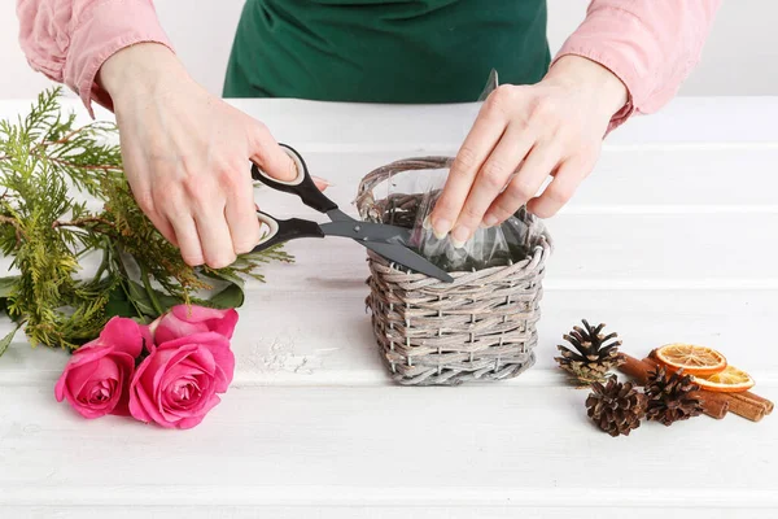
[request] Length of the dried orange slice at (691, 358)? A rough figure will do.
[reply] About 0.05 m
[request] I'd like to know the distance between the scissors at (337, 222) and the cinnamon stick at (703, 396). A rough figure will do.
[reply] About 0.27 m
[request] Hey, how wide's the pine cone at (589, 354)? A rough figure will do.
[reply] About 0.04 m
